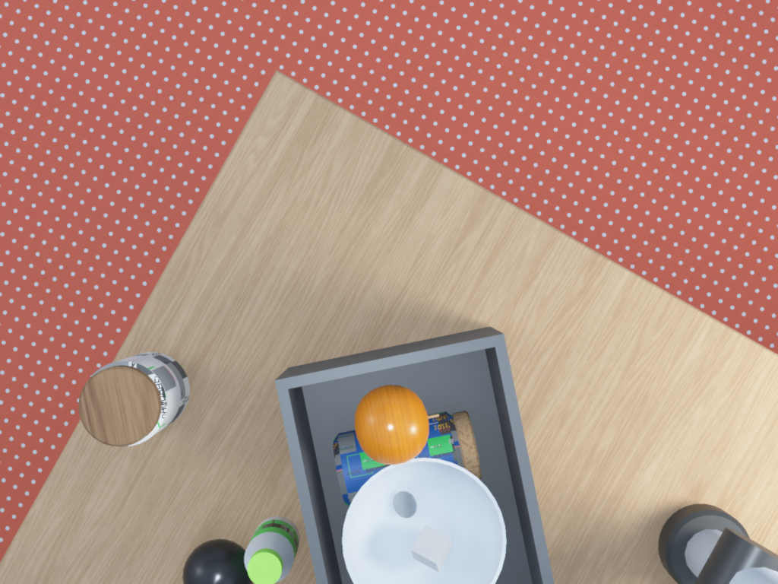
Q1. Which is at a greater distance from the camera, the jar at [134, 398] or the spot at [288, 471]?
A1. spot at [288, 471]

Q2. How much distance separates the camera from the coin at [405, 504]? In centimetres, please.
A2. 94.1

Q3. Please tell me the depth of the bowl at [438, 509] as seen from the camera. In centimetres, please.
A3. 95.0

Q4. Distance of the jar at [134, 398] relative to the spot at [415, 435]? In centimetres, please.
A4. 24.0

Q5. What's the z-distance of the spot at [479, 502] from the camera? In centimetres, please.
A5. 93.4

Q6. Tell me the distance from the viewpoint to the spot at [415, 435]. In centimetres, please.
A6. 88.6

